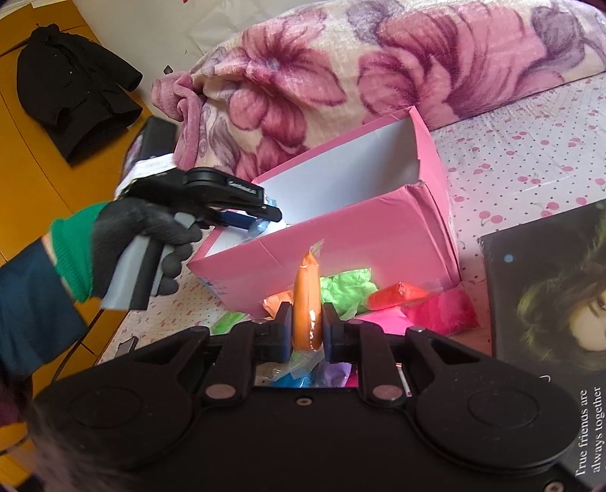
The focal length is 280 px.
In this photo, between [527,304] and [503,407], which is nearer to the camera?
[503,407]

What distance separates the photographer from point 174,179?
0.229m

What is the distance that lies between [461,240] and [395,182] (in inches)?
6.23

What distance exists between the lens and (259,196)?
28.2 cm

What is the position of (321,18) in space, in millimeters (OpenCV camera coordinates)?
(40, -518, 492)

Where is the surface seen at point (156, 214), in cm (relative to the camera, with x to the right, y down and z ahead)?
(-12.8, -2.6, 22.0)

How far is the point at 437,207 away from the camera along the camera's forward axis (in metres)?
0.175

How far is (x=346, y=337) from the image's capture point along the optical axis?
0.095 m

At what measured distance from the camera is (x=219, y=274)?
0.306 m

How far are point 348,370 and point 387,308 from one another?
0.182 ft

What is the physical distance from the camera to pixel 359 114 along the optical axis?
0.483 metres

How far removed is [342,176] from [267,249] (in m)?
0.204

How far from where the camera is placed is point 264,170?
0.681 metres

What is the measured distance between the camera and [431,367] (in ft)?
0.207

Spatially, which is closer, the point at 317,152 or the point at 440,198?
the point at 440,198

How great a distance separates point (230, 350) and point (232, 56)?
778 millimetres

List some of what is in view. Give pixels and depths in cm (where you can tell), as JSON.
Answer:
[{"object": "dark book", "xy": [549, 302]}, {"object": "orange clay bag", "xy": [307, 302], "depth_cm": 12.9}, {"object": "pink box", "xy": [341, 242], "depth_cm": 21.8}, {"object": "black garment", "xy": [75, 90]}]
